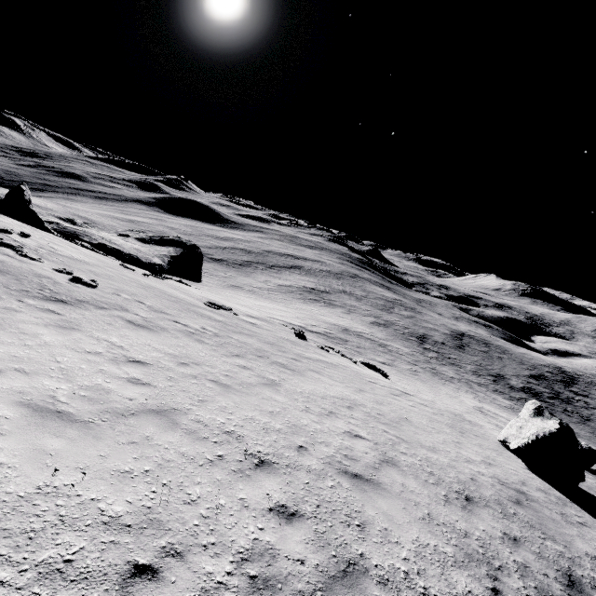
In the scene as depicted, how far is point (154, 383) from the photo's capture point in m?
6.84

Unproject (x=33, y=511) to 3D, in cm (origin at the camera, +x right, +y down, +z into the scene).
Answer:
(-274, 221, 309)

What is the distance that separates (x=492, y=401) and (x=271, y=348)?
28.8 m

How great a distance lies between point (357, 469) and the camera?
702cm

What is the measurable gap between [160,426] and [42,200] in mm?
85347

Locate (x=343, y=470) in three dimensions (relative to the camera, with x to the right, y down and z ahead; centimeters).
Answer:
(102, 389, 670)

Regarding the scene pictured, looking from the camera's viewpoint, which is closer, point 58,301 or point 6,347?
point 6,347

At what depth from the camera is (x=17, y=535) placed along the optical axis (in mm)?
2809

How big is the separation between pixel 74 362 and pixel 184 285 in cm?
2316

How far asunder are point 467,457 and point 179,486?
10.1 meters

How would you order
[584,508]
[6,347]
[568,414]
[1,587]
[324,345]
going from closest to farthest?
[1,587] < [6,347] < [584,508] < [324,345] < [568,414]

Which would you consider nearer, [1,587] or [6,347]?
[1,587]

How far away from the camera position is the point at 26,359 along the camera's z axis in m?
5.62

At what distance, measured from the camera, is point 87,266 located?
15336 mm

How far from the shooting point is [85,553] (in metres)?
2.96

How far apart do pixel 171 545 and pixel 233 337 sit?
1017cm

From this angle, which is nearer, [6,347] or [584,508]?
[6,347]

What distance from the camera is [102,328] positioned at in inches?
344

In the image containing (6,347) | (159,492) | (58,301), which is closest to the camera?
(159,492)

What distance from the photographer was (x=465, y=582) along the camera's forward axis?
200 inches

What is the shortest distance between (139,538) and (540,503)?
11.6m

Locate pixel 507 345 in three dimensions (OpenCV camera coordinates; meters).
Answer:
(46.61, 10.48, 66.44)

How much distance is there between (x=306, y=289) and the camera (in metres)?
62.0
